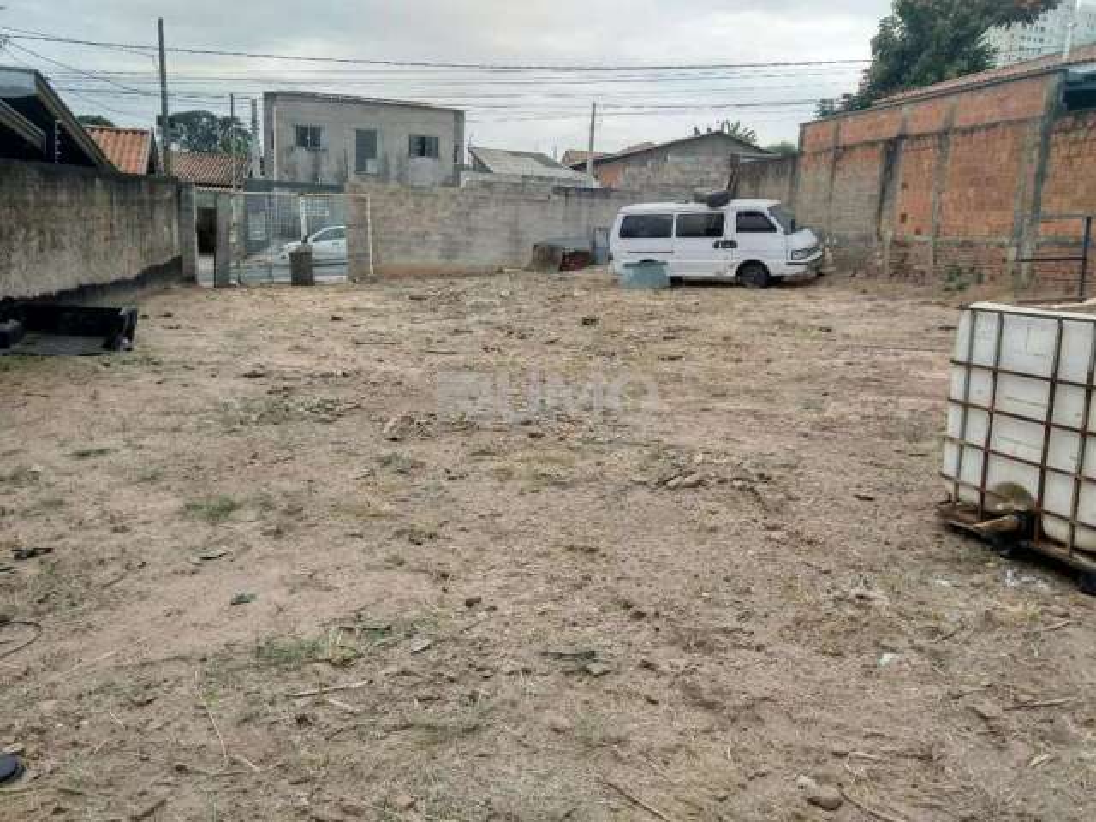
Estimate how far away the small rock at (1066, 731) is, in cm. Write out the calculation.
Endpoints: (1050, 733), (1086, 733)
Actual span ≈ 11.0 cm
Span in the image = 1086 − 1050 = 36 px
Focal length ≈ 860 px
Distance = focal length × actual span ÷ span in the image = 860 × 11.0 ÷ 36 = 262.8 cm
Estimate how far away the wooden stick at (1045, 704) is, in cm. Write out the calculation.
Endpoints: (1011, 705), (1072, 702)
Actual span ≈ 19.6 cm
Span in the image = √((1072 − 1011)² + (705 − 702)²) = 61 px
Distance = focal length × actual span ÷ span in the image = 860 × 19.6 ÷ 61 = 276.3 cm
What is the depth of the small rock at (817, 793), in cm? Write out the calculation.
Endpoints: (797, 785), (844, 801)
Actual span ≈ 13.5 cm
Span in the image = √((844 − 797)² + (801 − 785)²) = 50 px
Distance = focal length × actual span ÷ span in the image = 860 × 13.5 ÷ 50 = 232.2 cm
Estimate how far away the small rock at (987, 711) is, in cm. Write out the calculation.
Endpoints: (970, 701), (1001, 720)
Actual span ≈ 11.4 cm
Span in the image = √((1001 − 970)² + (720 − 701)²) = 36 px
Distance = focal length × actual span ÷ span in the image = 860 × 11.4 ÷ 36 = 272.3 cm
